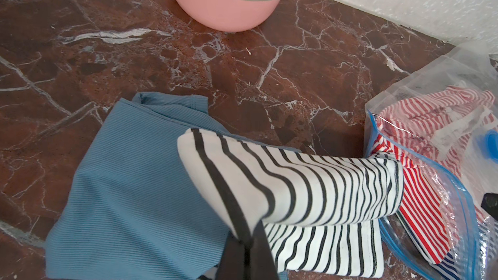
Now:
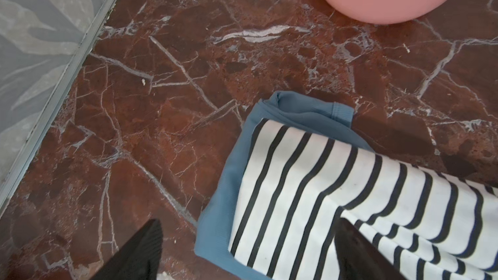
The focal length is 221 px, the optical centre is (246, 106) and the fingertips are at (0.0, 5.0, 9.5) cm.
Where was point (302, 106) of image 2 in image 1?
[165, 100]
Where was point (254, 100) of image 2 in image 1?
[115, 100]
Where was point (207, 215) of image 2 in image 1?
[58, 230]
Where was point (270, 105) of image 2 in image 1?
[132, 102]
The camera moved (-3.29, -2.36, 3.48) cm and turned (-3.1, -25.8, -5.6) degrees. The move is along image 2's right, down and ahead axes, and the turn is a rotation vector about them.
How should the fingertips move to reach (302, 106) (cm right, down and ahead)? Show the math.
In image 1: (165, 100)
Lens distortion: small
Without the rotation = (165, 100) rotated by (3.1, 25.8, 5.6) degrees = (269, 86)
Disparity in x = 269 - 302 = -33 px
Pixels from centre = 269 - 246 = 23 px
Depth = (focal length * move right - pixels from centre * move ahead) / disparity = (221 * (-3.29) - 23 * 3.48) / (-33) = (-727.09 - 80.04) / (-33) = -807.13 / (-33) = 24.5 cm
Right of the camera = (x - centre x) * depth / focal length = (302 - 246) * 24.5 / 221 = 6.2 cm
Down from the camera = (y - centre y) * depth / focal length = (106 - 106) * 24.5 / 221 = 0.0 cm
Offset = (right, down, depth) - fingertips = (6.2, 0.0, 24.5) - (0.0, 5.0, 9.5) = (6.2, -5.0, 15.0) cm
Is that point where the fingertips would close? no
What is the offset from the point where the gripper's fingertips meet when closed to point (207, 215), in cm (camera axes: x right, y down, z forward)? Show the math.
In image 1: (58, 230)
Lens distortion: small
Without the rotation = (58, 230) rotated by (3.1, 25.8, 5.6) degrees = (183, 180)
Disparity in y = 180 - 215 = -35 px
Pixels from centre = 180 - 106 = 74 px
Depth = (focal length * move down - pixels from centre * move ahead) / disparity = (221 * (-2.36) - 74 * 3.48) / (-35) = (-521.56 - 257.52) / (-35) = -779.08 / (-35) = 22.3 cm
Right of the camera ≈ -3.9 cm
Down from the camera ≈ 10.3 cm
Offset = (right, down, depth) - fingertips = (-3.9, 10.3, 22.3) - (0.0, 5.0, 9.5) = (-3.9, 5.3, 12.8) cm
Is that point where the fingertips would close? no
